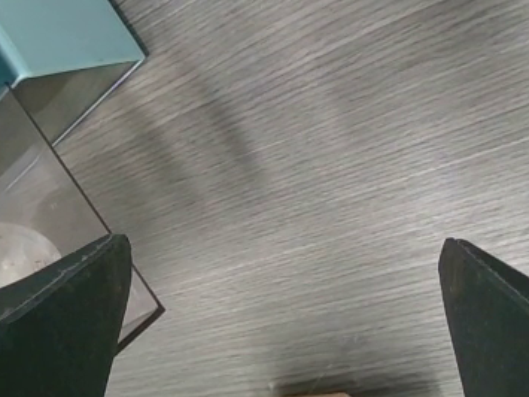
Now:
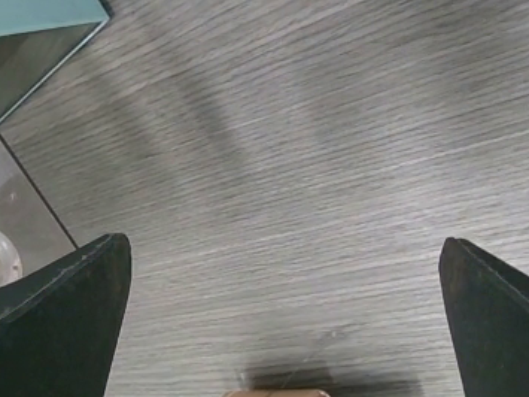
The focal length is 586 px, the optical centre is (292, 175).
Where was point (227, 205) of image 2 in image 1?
[253, 221]
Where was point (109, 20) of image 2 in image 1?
[145, 58]
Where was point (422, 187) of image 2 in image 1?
[431, 195]
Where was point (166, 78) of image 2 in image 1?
[196, 108]
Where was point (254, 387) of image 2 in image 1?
[282, 395]
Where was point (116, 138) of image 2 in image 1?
[151, 164]
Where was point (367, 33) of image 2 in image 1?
[375, 60]
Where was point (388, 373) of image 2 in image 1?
[407, 375]
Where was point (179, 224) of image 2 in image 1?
[209, 242]
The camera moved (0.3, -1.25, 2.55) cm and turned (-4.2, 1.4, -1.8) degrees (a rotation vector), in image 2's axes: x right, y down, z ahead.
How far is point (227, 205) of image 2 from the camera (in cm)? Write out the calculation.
In image 1: (253, 221)
Lens distortion: small
With the camera's turn undone = (253, 221) rotated by (4.2, -1.4, 1.8) degrees = (238, 177)
Parallax in y = 177 - 205 = -28 px
Pixels from centre = 177 - 175 = 2 px
Depth = (focal length · move down - pixels from centre · move ahead) / parallax = (586 · (-1.25) - 2 · 2.55) / (-28) = (-732.5 - 5.1) / (-28) = -737.6 / (-28) = 26.3 cm
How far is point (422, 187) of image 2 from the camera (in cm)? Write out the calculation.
In image 1: (431, 195)
Lens distortion: small
With the camera's turn undone = (431, 195) rotated by (4.2, -1.4, 1.8) degrees = (416, 156)
Parallax in y = 156 - 187 = -31 px
Pixels from centre = 156 - 175 = -19 px
Depth = (focal length · move down - pixels from centre · move ahead) / parallax = (586 · (-1.25) - (-19) · 2.55) / (-31) = (-732.5 - (-48.45)) / (-31) = -684.05 / (-31) = 22.1 cm
